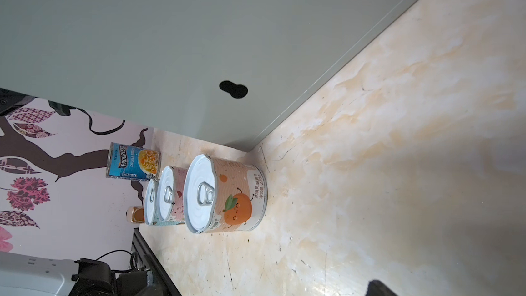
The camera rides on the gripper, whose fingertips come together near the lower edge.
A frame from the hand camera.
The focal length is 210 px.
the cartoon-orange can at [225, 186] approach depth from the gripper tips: 10.6 cm
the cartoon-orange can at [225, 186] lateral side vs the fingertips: left
